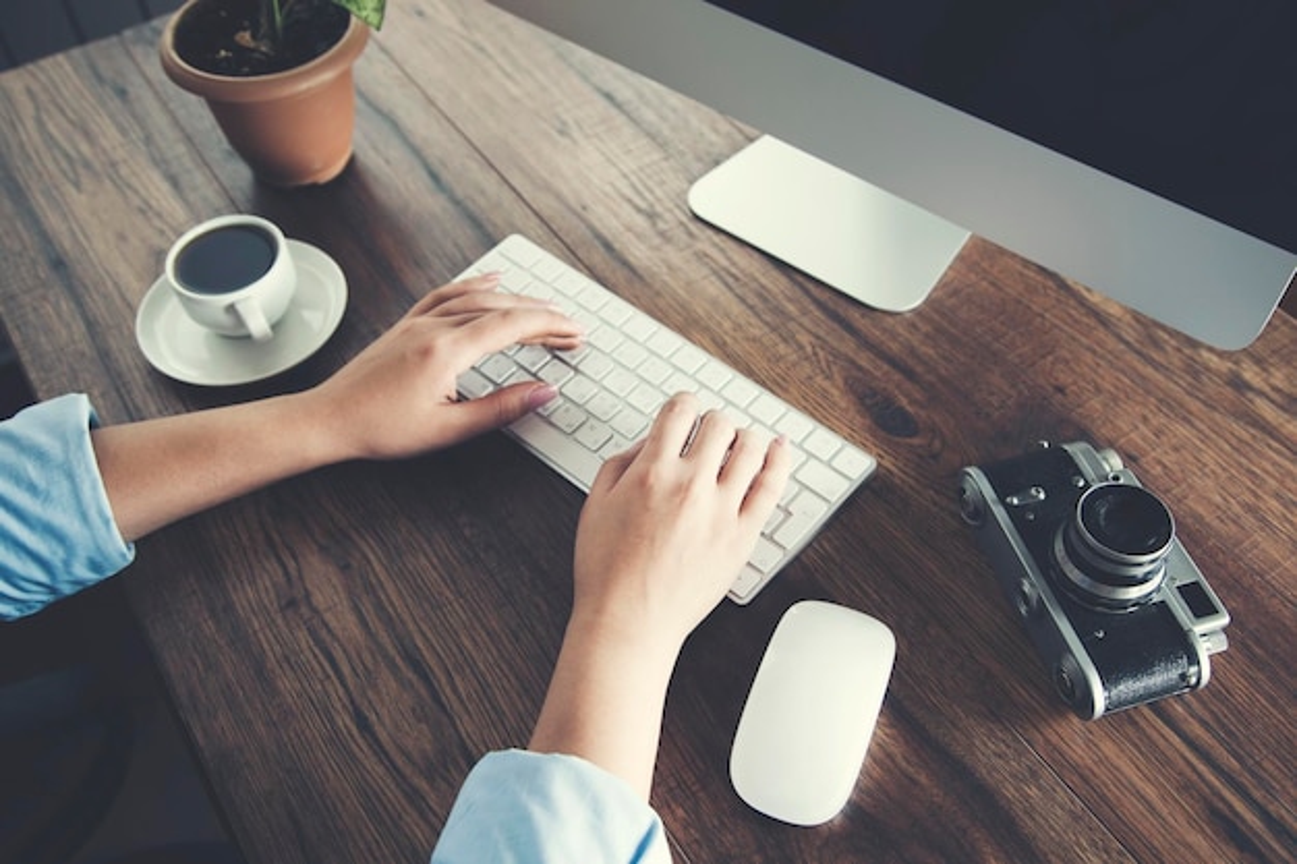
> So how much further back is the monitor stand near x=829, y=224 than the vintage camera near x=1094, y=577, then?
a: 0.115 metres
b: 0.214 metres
b
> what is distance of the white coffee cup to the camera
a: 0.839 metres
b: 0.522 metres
a
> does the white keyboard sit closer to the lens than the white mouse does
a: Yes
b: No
b
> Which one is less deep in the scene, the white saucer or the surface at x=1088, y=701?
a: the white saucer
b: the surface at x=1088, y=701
b
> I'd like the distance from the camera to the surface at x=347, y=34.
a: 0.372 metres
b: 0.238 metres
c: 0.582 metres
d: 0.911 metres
d
